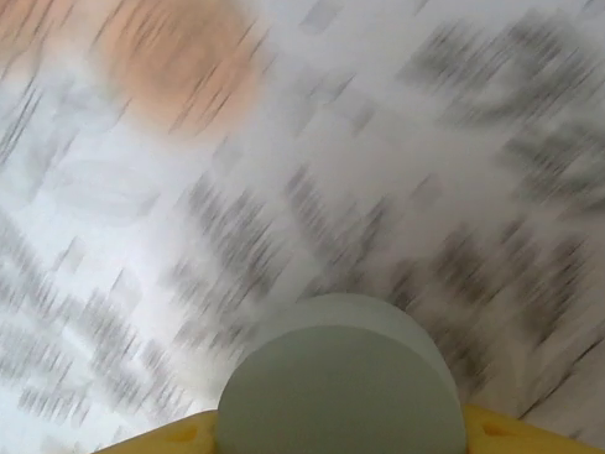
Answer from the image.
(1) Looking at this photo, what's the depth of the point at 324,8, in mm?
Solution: 85 mm.
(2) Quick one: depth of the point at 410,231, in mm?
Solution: 89 mm.
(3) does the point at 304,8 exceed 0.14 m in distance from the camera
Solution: No.
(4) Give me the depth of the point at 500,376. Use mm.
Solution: 91 mm.
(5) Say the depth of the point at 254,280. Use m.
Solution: 0.10 m.
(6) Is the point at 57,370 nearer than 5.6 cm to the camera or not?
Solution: No.
